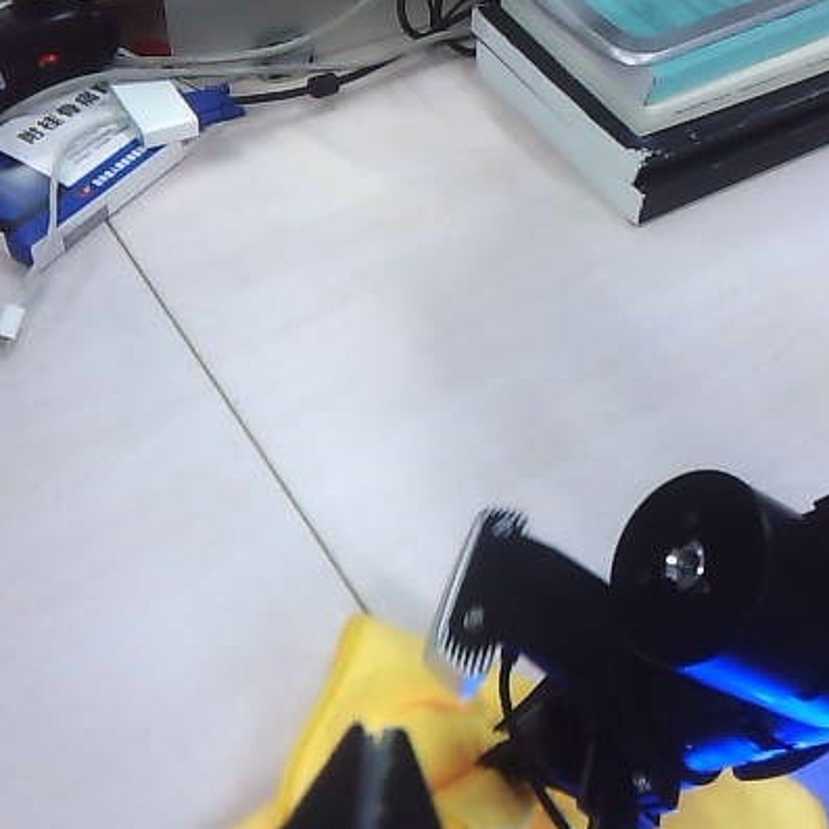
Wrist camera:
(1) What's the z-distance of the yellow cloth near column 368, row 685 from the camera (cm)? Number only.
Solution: 44.9
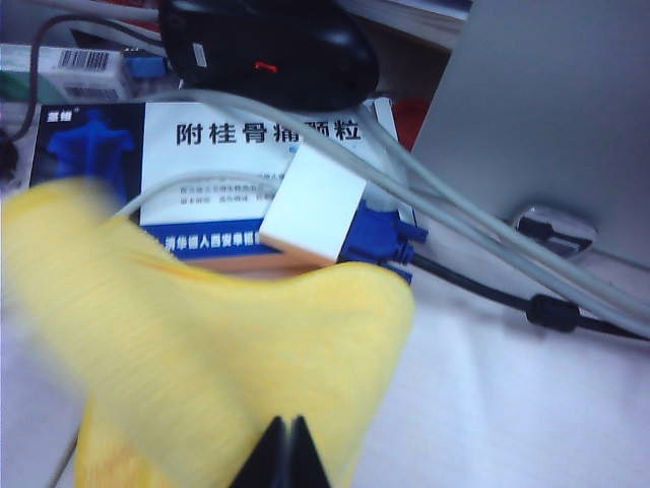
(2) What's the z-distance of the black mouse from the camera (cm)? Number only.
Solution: 23.1
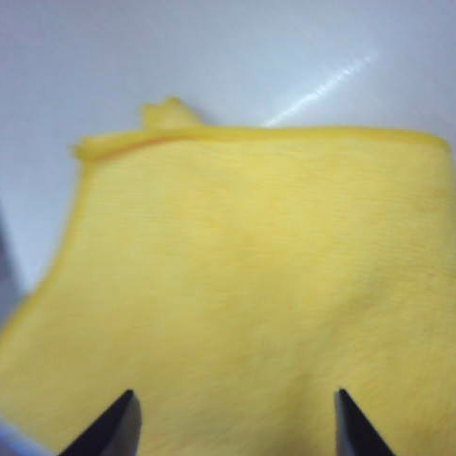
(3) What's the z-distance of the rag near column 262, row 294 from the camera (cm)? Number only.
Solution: 16.1
